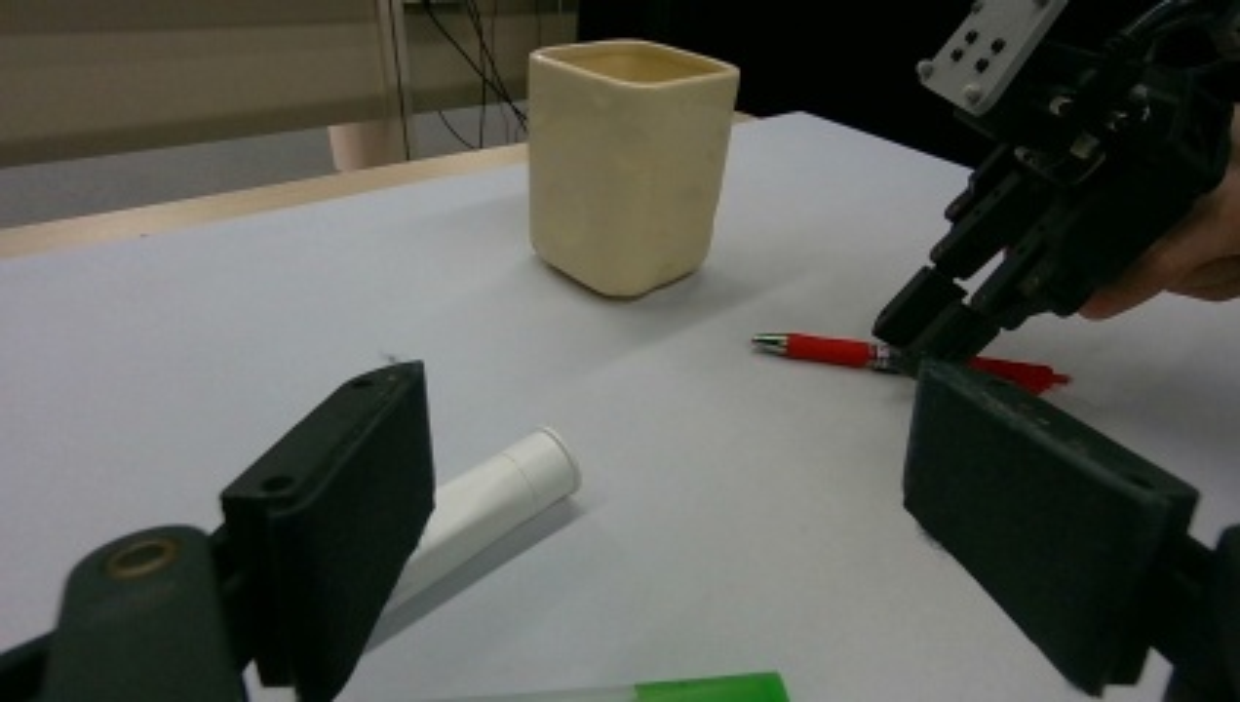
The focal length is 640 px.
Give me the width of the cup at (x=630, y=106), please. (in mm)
The cup at (x=630, y=106): about 98 mm.
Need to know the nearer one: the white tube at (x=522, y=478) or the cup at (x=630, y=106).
That would be the white tube.
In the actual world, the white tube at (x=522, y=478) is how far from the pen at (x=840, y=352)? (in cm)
I'd say 17.2 cm.
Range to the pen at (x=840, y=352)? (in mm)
Approximately 303 mm.
